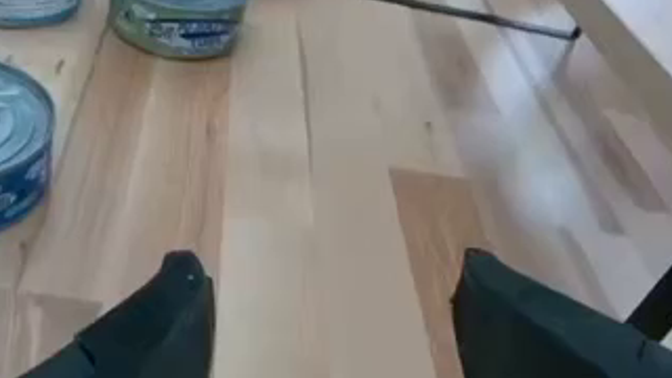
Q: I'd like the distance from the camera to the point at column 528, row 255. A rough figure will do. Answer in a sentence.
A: The camera sees the point at column 528, row 255 at a depth of 352 millimetres.
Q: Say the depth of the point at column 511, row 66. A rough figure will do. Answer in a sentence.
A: The scene depth at the point at column 511, row 66 is 511 millimetres.
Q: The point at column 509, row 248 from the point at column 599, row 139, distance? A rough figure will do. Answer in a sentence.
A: From the point at column 509, row 248 to the point at column 599, row 139 it is 157 millimetres.
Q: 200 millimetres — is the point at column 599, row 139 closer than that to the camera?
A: No
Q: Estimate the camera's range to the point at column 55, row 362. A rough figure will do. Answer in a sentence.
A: From where the picture was taken, the point at column 55, row 362 is about 68 millimetres away.
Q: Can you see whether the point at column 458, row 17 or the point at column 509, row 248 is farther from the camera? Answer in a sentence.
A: Of the point at column 458, row 17 and the point at column 509, row 248, the more remote from the camera is the point at column 458, row 17.
